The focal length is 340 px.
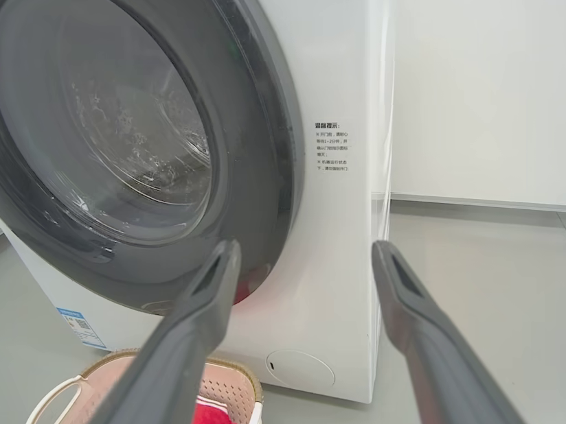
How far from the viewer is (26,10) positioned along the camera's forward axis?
332mm

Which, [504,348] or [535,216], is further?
[535,216]

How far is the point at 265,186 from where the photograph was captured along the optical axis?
286mm

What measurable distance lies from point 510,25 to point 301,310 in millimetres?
677

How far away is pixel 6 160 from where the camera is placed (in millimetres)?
427

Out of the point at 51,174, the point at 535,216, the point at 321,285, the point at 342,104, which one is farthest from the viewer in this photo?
the point at 535,216

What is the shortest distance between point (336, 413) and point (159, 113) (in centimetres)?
49.7

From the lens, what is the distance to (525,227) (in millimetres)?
862

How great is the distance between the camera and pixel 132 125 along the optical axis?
1.316 ft

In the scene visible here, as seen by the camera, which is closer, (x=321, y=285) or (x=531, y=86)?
(x=321, y=285)

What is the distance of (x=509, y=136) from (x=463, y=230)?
26.1cm

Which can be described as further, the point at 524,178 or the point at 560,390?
the point at 524,178

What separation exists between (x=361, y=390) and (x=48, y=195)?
507 mm

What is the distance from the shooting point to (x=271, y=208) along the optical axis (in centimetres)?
29.6

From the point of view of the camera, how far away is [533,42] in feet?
2.095

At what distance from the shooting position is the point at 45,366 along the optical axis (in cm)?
66.7

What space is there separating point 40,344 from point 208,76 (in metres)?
0.759

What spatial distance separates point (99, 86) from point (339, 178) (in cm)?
29.2

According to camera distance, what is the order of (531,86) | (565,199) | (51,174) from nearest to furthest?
(51,174), (531,86), (565,199)

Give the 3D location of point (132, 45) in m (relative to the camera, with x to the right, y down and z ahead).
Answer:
(-0.148, -0.165, 0.337)

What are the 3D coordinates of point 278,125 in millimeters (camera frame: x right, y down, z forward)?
(-3, -66, 260)

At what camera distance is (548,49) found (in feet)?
2.086

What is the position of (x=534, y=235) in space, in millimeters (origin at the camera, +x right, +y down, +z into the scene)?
(637, 60, 829)
